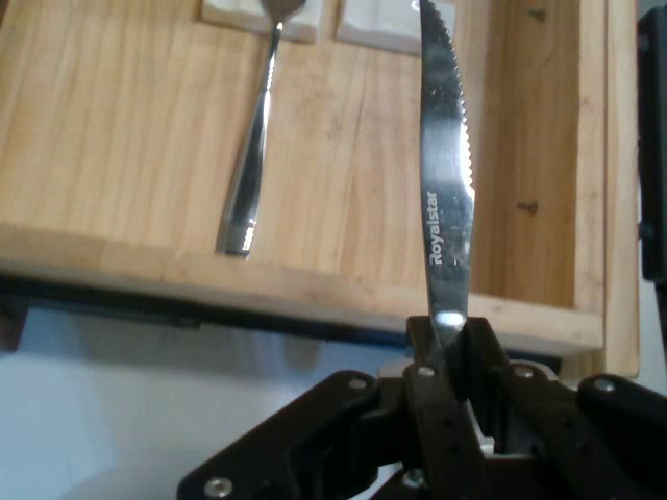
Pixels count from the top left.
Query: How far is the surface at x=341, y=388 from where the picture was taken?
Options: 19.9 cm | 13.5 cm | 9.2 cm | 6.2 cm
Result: 13.5 cm
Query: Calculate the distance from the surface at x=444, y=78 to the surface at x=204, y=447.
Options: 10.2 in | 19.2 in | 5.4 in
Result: 10.2 in
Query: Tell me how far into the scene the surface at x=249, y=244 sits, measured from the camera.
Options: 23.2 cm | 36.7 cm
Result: 36.7 cm
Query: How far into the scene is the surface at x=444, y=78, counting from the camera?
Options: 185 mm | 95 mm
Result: 185 mm
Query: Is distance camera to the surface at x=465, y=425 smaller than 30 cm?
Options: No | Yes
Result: Yes
